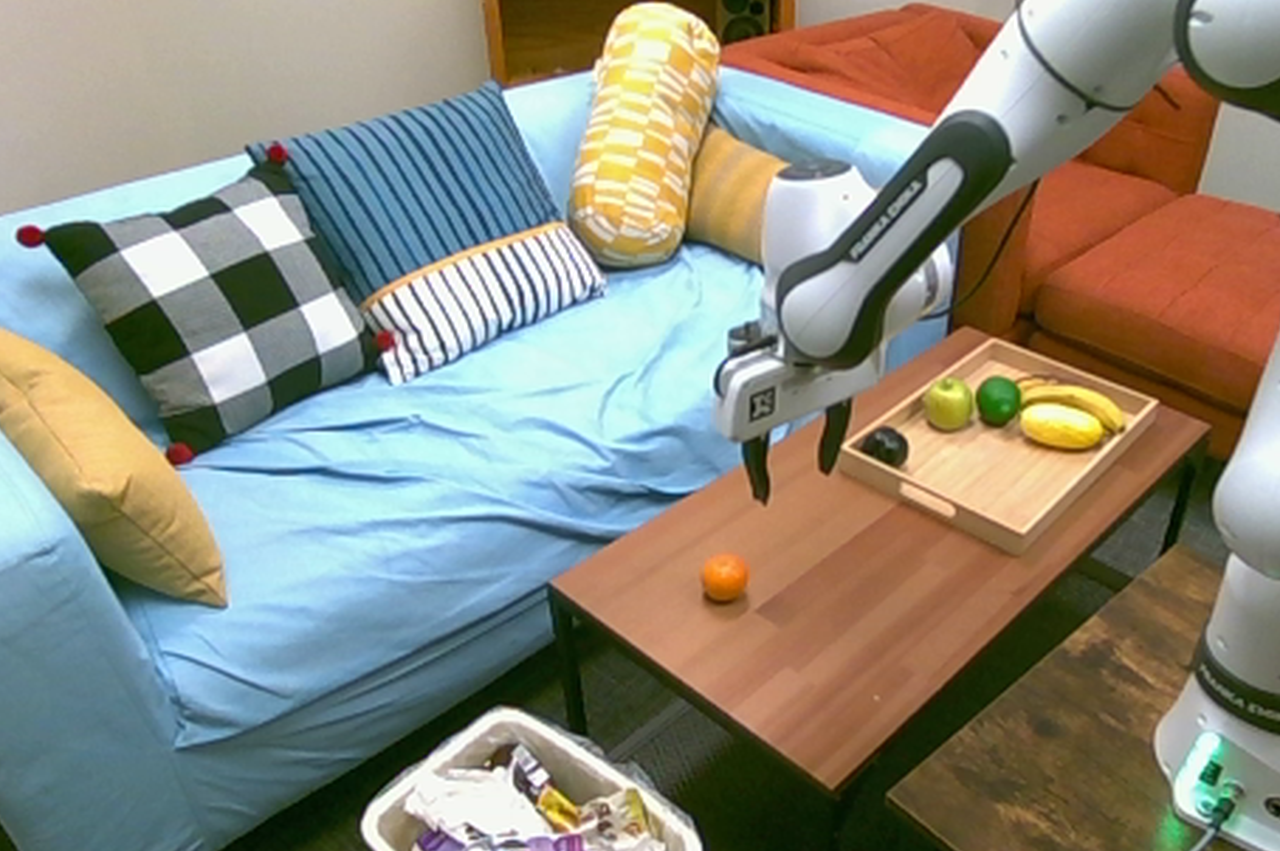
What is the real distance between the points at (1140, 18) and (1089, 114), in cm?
7.5
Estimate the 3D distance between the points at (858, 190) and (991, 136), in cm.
20.3
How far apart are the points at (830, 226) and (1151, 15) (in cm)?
33.5
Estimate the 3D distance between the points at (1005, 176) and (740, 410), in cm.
35.6
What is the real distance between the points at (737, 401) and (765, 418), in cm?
4.6
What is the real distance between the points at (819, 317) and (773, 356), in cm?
17.5
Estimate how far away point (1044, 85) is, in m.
0.780
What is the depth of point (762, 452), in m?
1.120
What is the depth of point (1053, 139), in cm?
80.2
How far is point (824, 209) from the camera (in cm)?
97.9
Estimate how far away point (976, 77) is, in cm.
81.0
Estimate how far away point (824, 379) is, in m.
1.117
